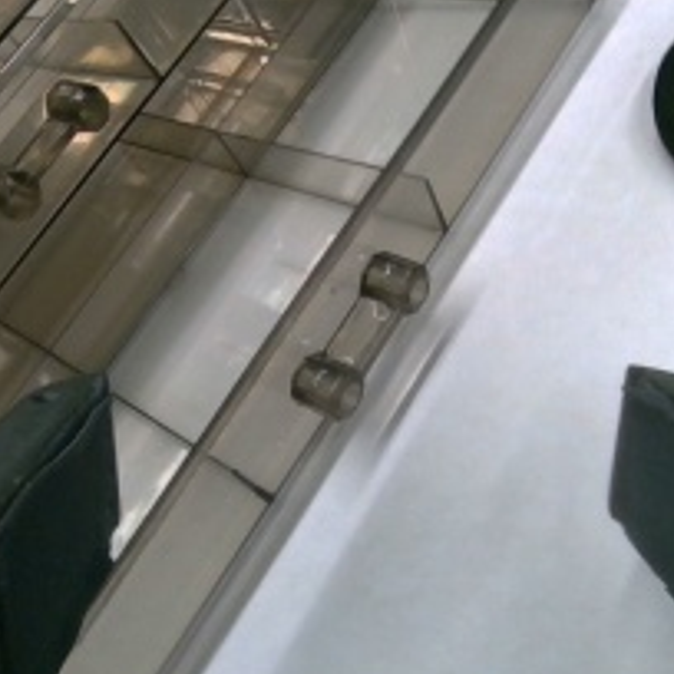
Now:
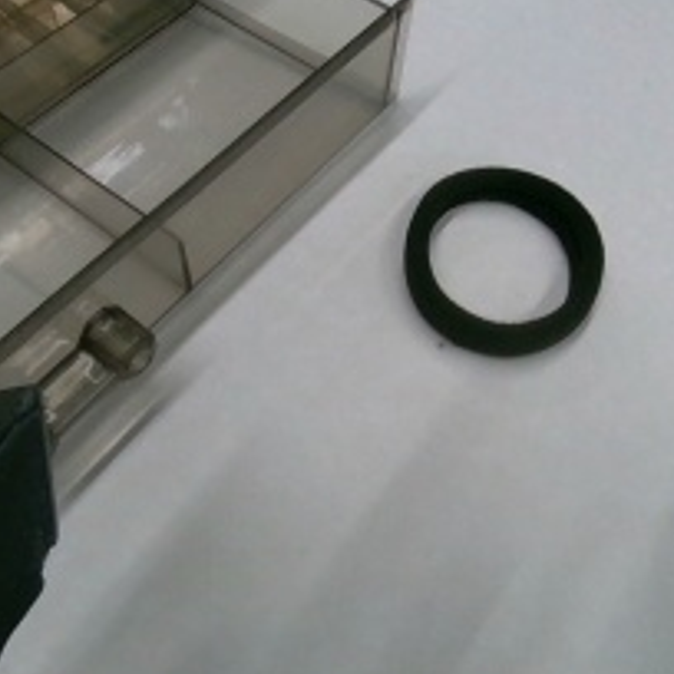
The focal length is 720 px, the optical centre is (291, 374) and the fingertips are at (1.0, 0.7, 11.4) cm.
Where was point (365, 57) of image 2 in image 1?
out of view
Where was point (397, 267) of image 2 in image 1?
[653, 141]
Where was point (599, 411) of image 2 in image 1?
out of view
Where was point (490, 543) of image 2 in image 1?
out of view
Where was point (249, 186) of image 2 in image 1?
[477, 114]
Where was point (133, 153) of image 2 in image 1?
[360, 136]
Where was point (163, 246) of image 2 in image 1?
[410, 192]
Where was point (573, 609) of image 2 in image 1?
out of view
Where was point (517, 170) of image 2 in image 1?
out of view
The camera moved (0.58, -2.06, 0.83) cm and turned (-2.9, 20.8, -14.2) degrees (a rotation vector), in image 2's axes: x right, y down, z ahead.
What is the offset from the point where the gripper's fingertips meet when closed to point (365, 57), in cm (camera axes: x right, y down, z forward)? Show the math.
Match in image 1: out of view, so can't triangulate
Depth ≈ 15.7 cm
Right of the camera = (x - centre x) · depth / focal length = (365 - 291) · 15.7 / 720 = 1.6 cm
Down from the camera = (y - centre y) · depth / focal length = (57 - 374) · 15.7 / 720 = -6.9 cm
From the fingertips = (right, down, depth) - fingertips = (1.6, -6.9, 15.7) - (1.0, 0.7, 11.4) = (0.6, -7.6, 4.3) cm
Between the fingers? no
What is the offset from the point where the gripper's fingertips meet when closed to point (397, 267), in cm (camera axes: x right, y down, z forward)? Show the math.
Match in image 1: (653, 141)
Lens distortion: small
Corrected for the turn = (653, 141) rotated by (2.9, -20.8, 14.2) degrees = (414, 186)
Disparity in y = 186 - 267 = -81 px
Pixels from centre = 186 - 374 = -188 px
Depth = (focal length · move down - pixels from centre · move ahead) / disparity = (720 · (-2.06) - (-188) · 0.83) / (-81) = (-1483.2 - (-156.04)) / (-81) = -1327.16 / (-81) = 16.4 cm
Right of the camera = (x - centre x) · depth / focal length = (397 - 291) · 16.4 / 720 = 2.4 cm
Down from the camera = (y - centre y) · depth / focal length = (267 - 374) · 16.4 / 720 = -2.4 cm
From the fingertips = (right, down, depth) - fingertips = (2.4, -2.4, 16.4) - (1.0, 0.7, 11.4) = (1.4, -3.1, 5.0) cm
Between the fingers? no
